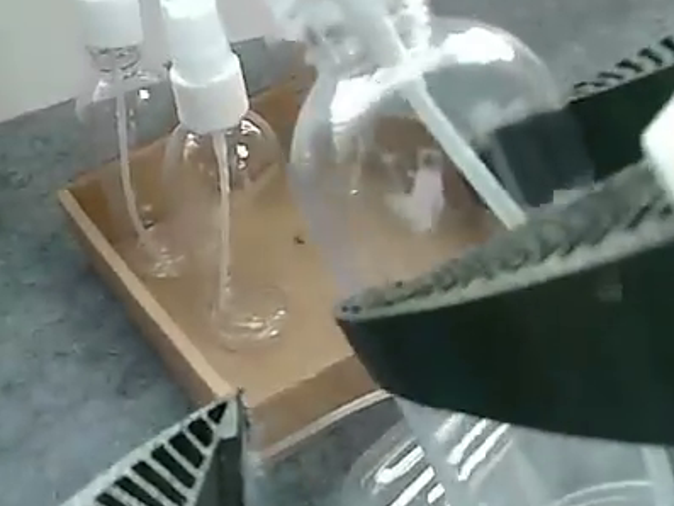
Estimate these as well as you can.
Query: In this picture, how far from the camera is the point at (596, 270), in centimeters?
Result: 8.4 cm
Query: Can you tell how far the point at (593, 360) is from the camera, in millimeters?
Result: 85 mm
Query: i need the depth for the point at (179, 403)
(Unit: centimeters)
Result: 30.6 cm
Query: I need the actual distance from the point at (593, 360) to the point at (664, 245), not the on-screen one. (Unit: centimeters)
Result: 1.5 cm
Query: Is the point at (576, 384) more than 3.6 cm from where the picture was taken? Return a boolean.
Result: true
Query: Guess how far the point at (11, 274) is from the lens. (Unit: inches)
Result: 14.4 in
